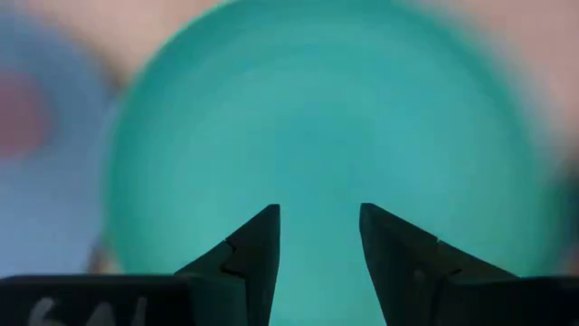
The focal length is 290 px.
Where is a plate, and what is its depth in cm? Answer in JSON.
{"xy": [317, 119], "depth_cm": 19.5}
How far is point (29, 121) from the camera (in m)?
0.205
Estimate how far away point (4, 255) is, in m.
0.229
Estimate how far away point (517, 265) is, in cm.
21.1
